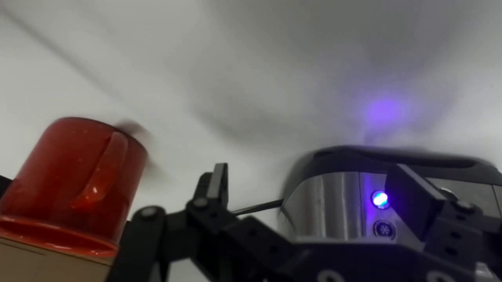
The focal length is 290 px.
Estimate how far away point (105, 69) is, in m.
0.158
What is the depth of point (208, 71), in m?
0.148
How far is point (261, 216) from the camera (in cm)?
30.2
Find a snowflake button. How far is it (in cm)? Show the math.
Pixel: (384, 229)
Edges: (373, 227), (394, 230)
Span in the image = √((394 - 373)² + (230 - 227)²) = 21 px
Actual span ≈ 1.1 cm
Distance = focal length · actual span / span in the image = 290 · 1.1 / 21 = 15.2 cm
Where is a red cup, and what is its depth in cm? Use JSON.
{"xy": [75, 176], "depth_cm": 18.3}
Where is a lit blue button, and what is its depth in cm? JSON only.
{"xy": [380, 199], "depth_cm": 16.3}
